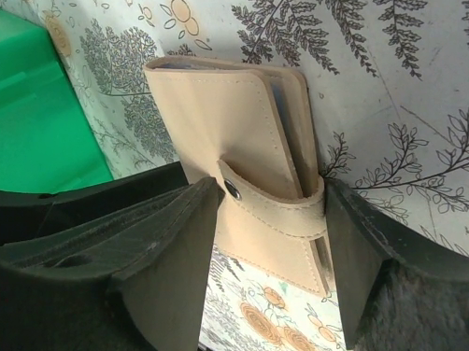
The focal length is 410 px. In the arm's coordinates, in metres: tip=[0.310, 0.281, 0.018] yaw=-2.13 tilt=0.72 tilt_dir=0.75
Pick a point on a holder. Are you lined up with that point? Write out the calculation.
Holder: at (289, 129)
Going straight down, the gripper lands at: (271, 188)
Gap right in the image ~ 0.001 m
Gap up in the image ~ 0.023 m
Image right, in the arm's axes = (cos(yaw), sin(yaw)) = (cos(-2.13), sin(-2.13)) = (-0.531, -0.848)
Image up, in the arm's axes = (-sin(yaw), cos(yaw)) = (0.848, -0.531)
Move = gap right * image right + gap up * image up = 0.001 * (-0.531, -0.848) + 0.023 * (0.848, -0.531) = (0.019, -0.013) m
Target = tip + move = (0.310, 0.281) + (0.019, -0.013) = (0.329, 0.268) m
Distance to move = sqrt(0.019**2 + (-0.013)**2) = 0.023 m
Lined up (within 0.02 m)? 0.023 >= 0.02, so no
